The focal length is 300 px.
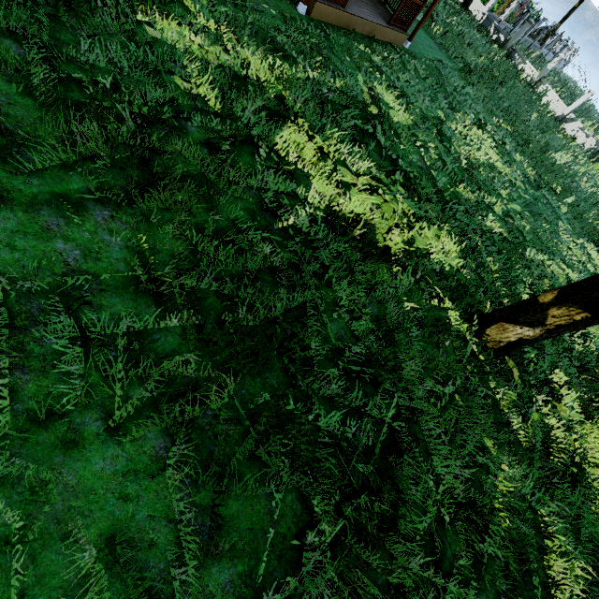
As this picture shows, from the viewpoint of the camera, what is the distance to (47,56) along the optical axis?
3.95 m

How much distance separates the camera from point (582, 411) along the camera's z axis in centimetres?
652

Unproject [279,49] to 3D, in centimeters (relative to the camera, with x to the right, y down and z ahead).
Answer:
(-47, -583, 697)

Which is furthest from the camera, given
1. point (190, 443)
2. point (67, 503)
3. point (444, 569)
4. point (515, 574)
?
point (515, 574)

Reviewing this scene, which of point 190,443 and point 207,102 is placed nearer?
point 190,443

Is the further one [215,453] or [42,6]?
[42,6]

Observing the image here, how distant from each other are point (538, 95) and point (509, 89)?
5005 millimetres

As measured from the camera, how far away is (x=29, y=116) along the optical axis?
11.5 ft

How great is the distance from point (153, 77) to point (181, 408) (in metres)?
4.91

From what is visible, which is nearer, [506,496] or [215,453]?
[215,453]

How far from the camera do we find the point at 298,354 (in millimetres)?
3703

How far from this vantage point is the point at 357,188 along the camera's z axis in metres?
6.08

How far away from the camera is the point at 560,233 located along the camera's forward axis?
11.1 metres

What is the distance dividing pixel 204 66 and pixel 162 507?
6.63 metres

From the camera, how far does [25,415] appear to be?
2438 millimetres

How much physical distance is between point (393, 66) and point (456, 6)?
17.6 meters

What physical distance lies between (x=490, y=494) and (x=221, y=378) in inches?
169

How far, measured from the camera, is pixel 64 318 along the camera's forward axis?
8.96 ft

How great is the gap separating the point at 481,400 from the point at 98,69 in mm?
7781

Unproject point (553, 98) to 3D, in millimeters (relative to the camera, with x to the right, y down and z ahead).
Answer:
(17857, -14108, 21047)

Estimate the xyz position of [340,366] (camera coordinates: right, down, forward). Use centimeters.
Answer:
(54, 90, 401)

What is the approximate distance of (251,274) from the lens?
3.79 m

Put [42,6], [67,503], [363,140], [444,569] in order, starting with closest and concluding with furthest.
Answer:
1. [67,503]
2. [444,569]
3. [42,6]
4. [363,140]
